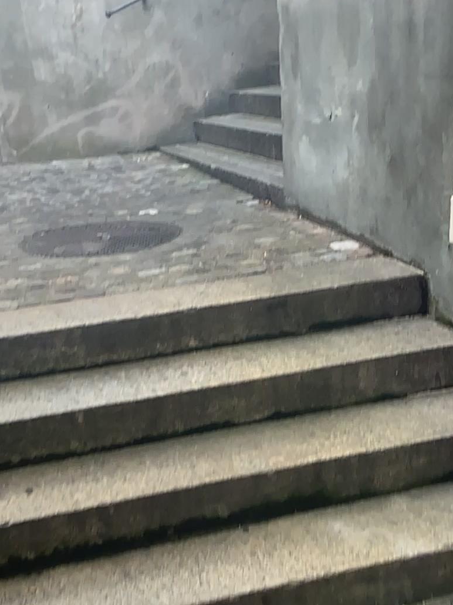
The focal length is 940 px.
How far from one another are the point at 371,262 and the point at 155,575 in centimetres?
150

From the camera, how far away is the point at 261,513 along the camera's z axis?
2603 mm

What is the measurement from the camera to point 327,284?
322 centimetres

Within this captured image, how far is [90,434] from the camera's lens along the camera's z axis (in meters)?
2.73

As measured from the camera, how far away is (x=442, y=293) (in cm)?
324

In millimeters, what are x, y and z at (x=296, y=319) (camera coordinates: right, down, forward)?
(233, 59, 3150)

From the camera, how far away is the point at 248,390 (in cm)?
286

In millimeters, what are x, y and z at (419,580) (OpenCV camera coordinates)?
(499, 716, 2453)

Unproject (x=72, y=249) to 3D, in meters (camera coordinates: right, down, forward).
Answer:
(-0.61, -0.21, 3.72)

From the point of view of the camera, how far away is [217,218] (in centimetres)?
408

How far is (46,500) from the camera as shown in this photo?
2.50 m

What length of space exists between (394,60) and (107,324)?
1.37 m

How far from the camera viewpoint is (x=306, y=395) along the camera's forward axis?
2920 millimetres

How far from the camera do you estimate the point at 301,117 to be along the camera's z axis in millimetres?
4161
